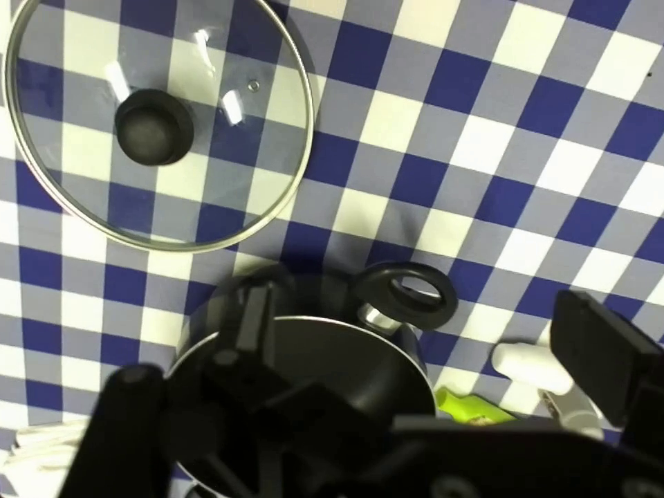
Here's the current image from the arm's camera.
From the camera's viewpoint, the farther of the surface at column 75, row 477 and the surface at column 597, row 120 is the surface at column 597, row 120.
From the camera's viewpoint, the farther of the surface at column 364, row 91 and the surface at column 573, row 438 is the surface at column 364, row 91.
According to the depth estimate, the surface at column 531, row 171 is 0.442 m from the camera.
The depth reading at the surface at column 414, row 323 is 0.385 m.
